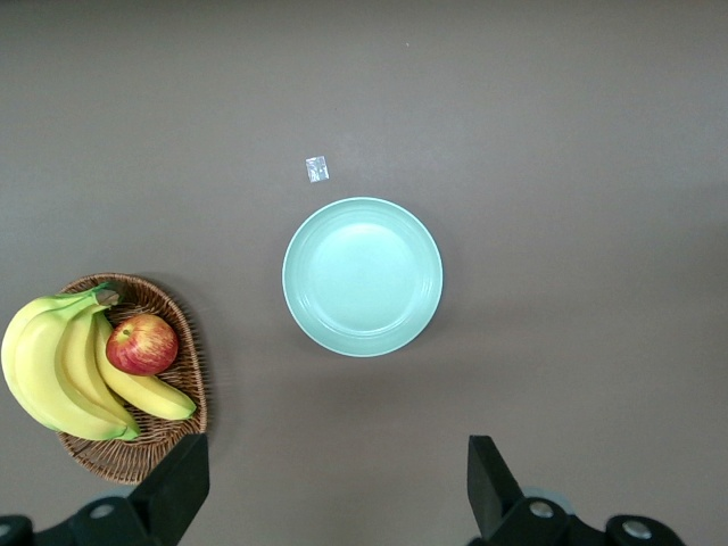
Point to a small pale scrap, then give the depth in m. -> <319, 168>, 0.55 m
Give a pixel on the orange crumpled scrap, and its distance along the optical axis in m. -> I'd need a view that shows the orange crumpled scrap, and this one doesn't.
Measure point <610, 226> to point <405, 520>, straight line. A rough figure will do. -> 0.47 m
